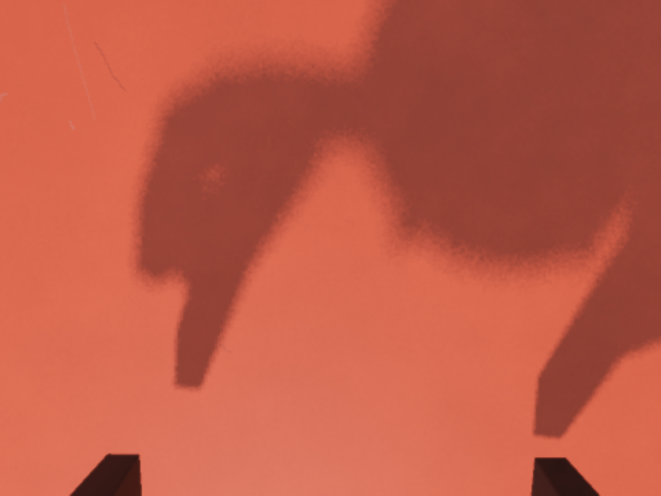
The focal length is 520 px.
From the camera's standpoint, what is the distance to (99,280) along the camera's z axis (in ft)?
0.367

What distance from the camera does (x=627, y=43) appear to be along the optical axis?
0.098m

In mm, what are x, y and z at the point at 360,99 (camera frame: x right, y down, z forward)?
(6, -30, 104)

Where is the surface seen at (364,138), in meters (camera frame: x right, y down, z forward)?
(0.007, -0.022, 0.105)

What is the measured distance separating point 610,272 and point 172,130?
0.094 metres

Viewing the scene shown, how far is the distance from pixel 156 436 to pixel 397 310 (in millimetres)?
59

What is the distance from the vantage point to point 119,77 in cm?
10.9

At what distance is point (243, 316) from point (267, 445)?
0.092 feet

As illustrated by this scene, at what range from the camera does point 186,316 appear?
110 mm

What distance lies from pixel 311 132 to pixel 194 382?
5.8 centimetres

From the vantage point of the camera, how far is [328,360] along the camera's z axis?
10.8 cm

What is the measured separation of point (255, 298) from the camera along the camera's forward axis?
10.9cm

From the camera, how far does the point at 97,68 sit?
110 mm

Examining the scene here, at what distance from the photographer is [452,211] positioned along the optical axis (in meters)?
0.103

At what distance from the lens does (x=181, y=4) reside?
0.107m

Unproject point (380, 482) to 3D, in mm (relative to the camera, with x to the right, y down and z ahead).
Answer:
(11, 49, 108)
